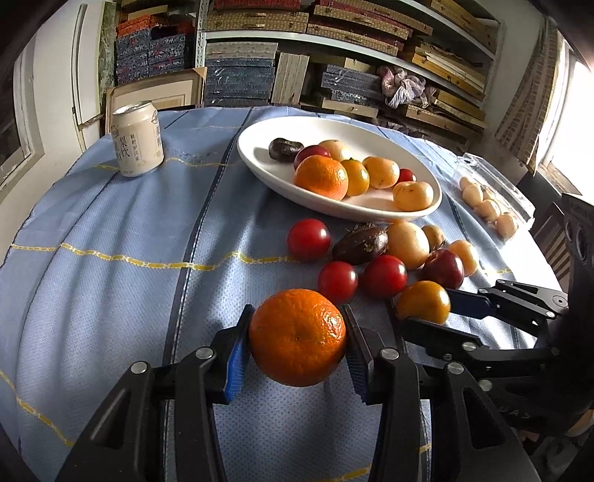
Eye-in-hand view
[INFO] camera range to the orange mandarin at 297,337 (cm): 8.6
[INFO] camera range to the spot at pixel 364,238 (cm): 15.5
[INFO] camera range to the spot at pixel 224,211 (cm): 19.9
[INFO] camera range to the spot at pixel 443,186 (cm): 33.3
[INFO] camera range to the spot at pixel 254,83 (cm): 100.6
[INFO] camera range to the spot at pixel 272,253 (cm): 17.7
